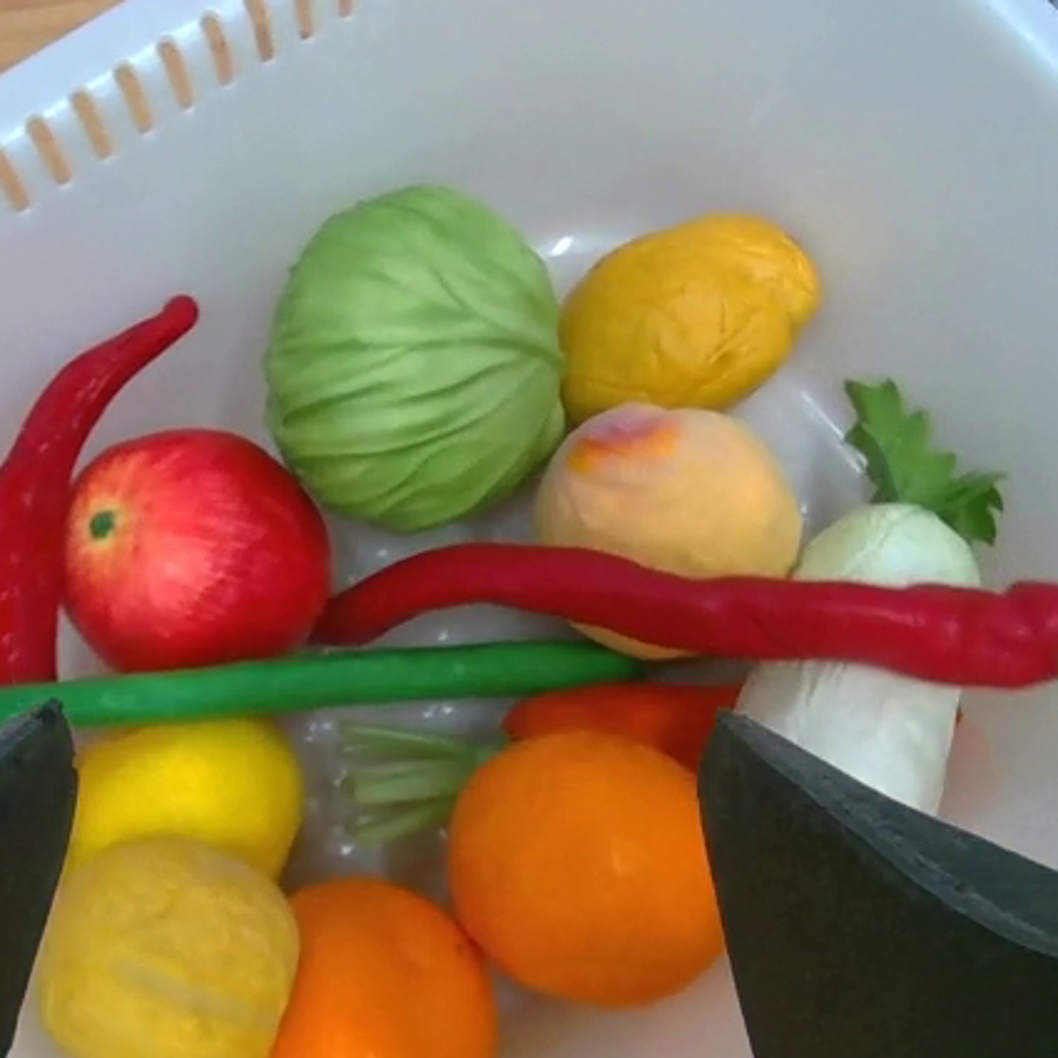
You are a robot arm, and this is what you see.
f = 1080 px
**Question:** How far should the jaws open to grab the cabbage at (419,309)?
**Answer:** approx. 8.4 centimetres

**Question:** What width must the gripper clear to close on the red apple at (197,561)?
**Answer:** approx. 7.4 centimetres

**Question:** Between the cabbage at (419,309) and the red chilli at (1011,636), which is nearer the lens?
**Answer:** the red chilli

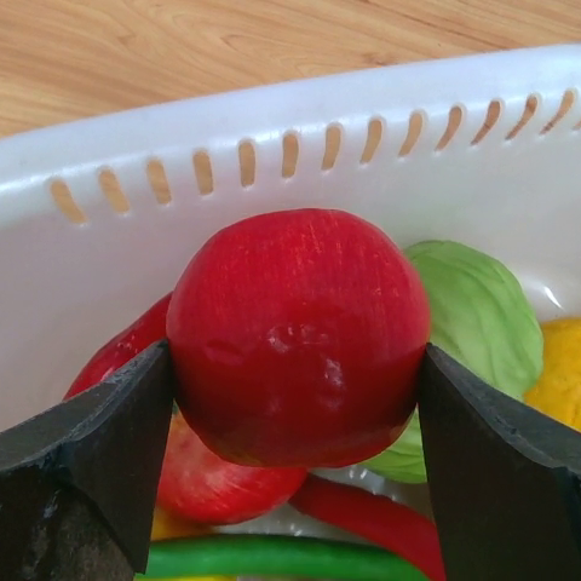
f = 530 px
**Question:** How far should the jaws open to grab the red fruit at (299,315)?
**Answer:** approx. 6.5 centimetres

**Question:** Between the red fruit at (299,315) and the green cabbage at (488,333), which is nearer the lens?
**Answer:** the red fruit

